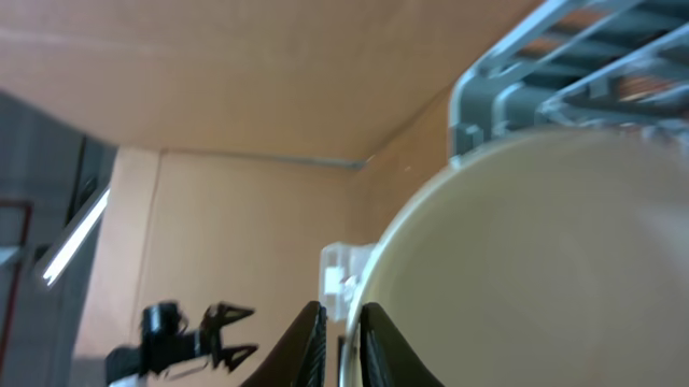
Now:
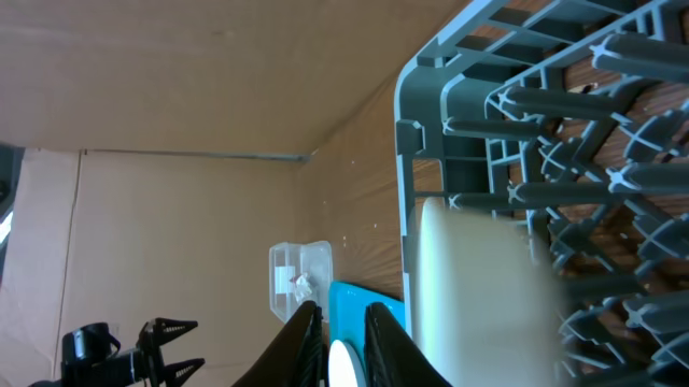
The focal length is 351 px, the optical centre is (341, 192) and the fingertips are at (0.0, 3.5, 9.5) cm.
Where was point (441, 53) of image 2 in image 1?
[498, 63]
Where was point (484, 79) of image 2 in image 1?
[541, 86]
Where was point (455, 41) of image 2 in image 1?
[510, 53]
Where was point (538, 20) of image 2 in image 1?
[591, 35]
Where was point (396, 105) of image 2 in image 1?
[453, 112]
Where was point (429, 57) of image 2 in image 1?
[485, 68]
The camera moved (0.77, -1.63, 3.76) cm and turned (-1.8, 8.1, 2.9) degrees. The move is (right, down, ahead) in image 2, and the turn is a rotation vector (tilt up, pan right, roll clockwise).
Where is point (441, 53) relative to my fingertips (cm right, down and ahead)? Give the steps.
Same point in image 1: (498, 63)
Lens distortion: small
With the camera's turn undone = (498, 63) rotated by (1.8, -8.1, -2.9) degrees = (437, 51)
Shift in x = 437 - 441 = -4 px, too small to triangulate
Depth by eye ≈ 25.3 cm
Right of the camera = (x - centre x) · depth / focal length = (441 - 341) · 25.3 / 351 = 7.2 cm
Down from the camera = (y - centre y) · depth / focal length = (53 - 192) · 25.3 / 351 = -10.0 cm
Offset = (right, down, depth) - fingertips = (7.2, -10.0, 25.3) - (0.0, 3.5, 9.5) = (7.2, -13.5, 15.8) cm
Would closing now pinch that exact spot? no
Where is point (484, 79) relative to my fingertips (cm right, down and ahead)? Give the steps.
Same point in image 1: (541, 86)
Lens distortion: small
With the camera's turn undone = (541, 86) rotated by (1.8, -8.1, -2.9) degrees = (476, 73)
Shift in x = 476 - 484 = -8 px, too small to triangulate
Depth by eye ≈ 28.0 cm
Right of the camera ≈ 11.6 cm
Down from the camera ≈ -9.1 cm
Offset = (right, down, depth) - fingertips = (11.6, -9.1, 28.0) - (0.0, 3.5, 9.5) = (11.6, -12.6, 18.5) cm
Would closing now pinch that exact spot? no
